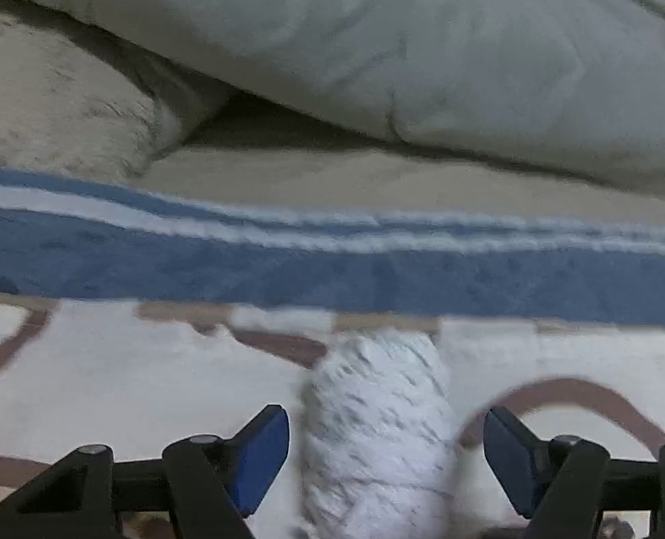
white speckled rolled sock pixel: (379, 442)
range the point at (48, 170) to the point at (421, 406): 8.7 inches
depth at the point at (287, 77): 11.4 inches
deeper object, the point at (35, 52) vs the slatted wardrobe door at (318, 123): not in view
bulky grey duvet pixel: (389, 5)
